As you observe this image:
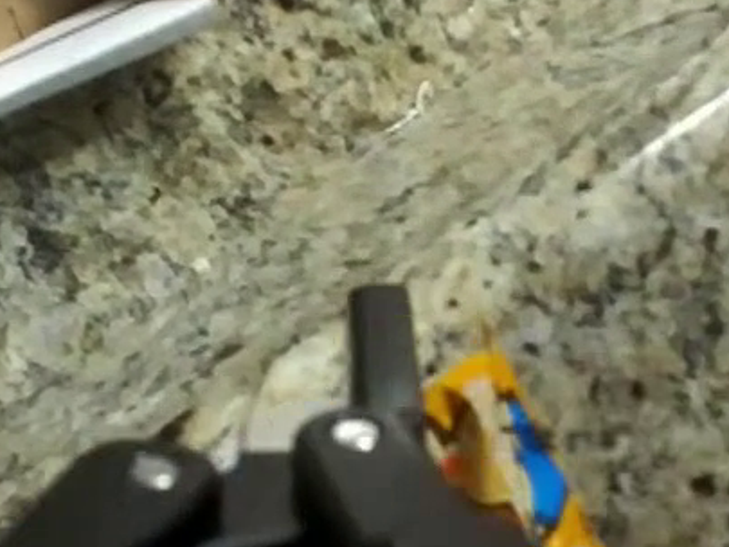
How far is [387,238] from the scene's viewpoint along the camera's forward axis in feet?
0.91

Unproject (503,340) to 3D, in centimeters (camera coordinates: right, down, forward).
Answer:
(2.4, 1.2, 22.7)

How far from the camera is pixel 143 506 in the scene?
0.371ft

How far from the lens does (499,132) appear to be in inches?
11.67

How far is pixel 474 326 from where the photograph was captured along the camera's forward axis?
22.5cm

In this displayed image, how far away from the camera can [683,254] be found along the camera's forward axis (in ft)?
0.78

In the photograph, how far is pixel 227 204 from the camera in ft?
1.08

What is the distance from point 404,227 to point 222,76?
0.233 ft

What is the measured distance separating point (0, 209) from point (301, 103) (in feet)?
0.25

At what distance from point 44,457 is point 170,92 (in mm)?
92

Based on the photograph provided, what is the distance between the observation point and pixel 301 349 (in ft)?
0.75

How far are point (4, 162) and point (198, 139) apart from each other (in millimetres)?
46

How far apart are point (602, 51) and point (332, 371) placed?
12.3 centimetres

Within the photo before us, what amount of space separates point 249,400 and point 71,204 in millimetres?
110

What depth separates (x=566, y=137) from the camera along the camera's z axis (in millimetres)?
244

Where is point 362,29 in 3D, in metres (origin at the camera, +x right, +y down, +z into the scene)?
(0.000, -0.061, 0.329)

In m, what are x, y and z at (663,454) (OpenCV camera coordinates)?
(0.055, 0.033, 0.243)

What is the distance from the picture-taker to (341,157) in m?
0.33
